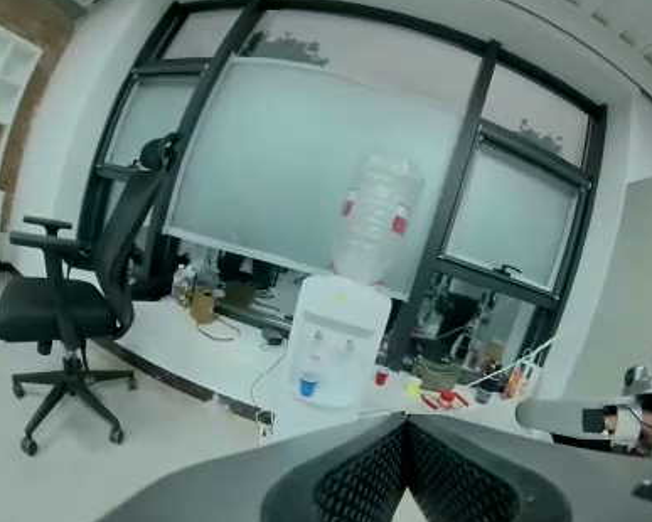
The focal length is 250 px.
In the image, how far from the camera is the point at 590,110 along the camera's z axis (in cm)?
111.5

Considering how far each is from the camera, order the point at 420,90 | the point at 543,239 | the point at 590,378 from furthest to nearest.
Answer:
the point at 420,90, the point at 543,239, the point at 590,378

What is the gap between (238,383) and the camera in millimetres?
1222

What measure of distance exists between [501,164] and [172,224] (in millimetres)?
2136

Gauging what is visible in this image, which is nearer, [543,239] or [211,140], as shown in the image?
[543,239]

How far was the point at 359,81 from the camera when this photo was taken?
1460 mm

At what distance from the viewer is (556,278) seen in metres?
1.164

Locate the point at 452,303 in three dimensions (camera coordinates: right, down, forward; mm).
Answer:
(739, 248, 1356)

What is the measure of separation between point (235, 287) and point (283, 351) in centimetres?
68.8

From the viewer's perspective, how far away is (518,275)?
1225 mm

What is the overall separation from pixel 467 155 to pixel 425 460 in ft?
5.156

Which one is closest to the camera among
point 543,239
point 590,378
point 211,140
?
point 590,378

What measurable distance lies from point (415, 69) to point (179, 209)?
1.755 metres

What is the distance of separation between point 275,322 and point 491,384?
4.285ft

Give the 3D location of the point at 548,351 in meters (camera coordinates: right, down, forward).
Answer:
(1.336, 0.537, 1.095)

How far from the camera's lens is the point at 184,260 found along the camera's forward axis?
180.9 centimetres

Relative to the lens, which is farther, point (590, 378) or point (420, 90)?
point (420, 90)

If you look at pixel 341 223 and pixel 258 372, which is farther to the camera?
pixel 258 372

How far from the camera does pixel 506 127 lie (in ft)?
4.195

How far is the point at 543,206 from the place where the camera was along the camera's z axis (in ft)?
3.999

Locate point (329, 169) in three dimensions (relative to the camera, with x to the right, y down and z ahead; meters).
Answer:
(0.006, -0.534, 1.491)

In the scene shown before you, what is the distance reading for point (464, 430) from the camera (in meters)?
0.070

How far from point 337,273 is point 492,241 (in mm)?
1010
